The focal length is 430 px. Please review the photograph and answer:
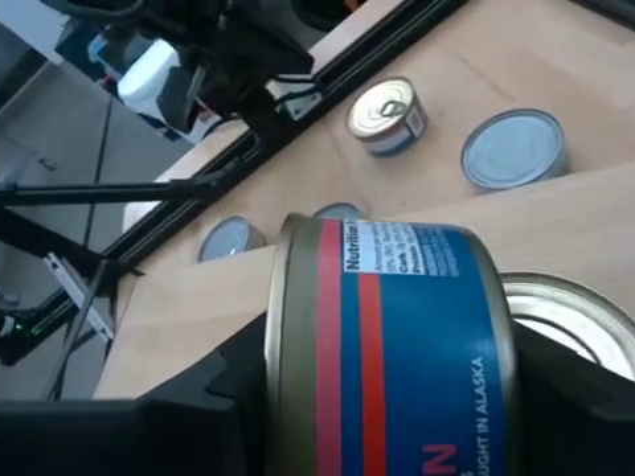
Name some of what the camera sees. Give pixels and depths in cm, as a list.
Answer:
- blue can [381,336]: 7.0 cm

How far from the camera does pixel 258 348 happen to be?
2.95 inches

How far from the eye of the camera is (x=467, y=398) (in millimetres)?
67

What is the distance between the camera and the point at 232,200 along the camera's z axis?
636mm

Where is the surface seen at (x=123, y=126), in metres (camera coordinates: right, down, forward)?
(-1.570, -0.908, 3.578)

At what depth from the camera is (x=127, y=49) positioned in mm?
2304

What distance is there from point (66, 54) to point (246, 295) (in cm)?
256.4

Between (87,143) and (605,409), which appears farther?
(87,143)

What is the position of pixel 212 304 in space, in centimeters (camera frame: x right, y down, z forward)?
(-7.1, 4.5, 29.4)

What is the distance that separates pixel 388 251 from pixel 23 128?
618.0 centimetres

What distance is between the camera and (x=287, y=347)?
70mm

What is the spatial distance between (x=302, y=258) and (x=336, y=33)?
690mm

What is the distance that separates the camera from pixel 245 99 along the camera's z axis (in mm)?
574

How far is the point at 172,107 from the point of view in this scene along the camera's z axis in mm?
340

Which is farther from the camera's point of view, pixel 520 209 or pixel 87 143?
pixel 87 143

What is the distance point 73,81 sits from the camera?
5004 millimetres

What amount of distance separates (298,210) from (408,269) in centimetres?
45.9

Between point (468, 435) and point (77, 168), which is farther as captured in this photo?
point (77, 168)
